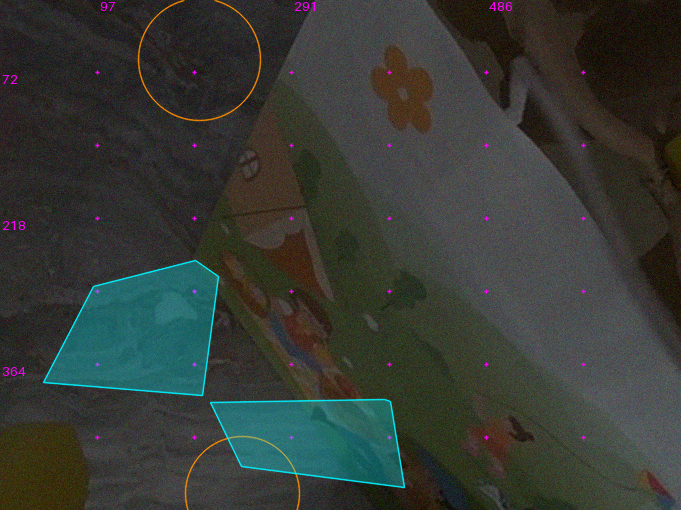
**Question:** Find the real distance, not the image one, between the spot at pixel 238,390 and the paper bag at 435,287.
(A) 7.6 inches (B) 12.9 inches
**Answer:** (A)

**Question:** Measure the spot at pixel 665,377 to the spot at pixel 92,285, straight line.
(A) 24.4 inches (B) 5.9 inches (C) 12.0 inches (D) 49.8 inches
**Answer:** (C)

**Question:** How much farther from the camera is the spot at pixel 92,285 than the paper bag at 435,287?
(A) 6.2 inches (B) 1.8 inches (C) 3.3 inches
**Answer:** (A)

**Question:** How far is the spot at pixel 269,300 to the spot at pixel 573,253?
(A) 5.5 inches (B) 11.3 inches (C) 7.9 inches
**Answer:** (C)

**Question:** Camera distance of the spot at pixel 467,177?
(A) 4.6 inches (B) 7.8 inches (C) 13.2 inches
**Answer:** (B)

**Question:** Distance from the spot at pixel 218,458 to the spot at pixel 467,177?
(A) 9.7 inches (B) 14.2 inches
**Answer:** (A)

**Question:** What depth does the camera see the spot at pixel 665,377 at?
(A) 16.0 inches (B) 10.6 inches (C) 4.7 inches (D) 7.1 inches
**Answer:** (D)

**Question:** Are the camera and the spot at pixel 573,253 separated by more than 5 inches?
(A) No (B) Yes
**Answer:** (B)

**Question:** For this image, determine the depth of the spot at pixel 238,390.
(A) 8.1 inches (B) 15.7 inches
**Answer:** (B)

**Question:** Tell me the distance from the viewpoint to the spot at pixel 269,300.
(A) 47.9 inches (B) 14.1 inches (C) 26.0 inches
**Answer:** (B)

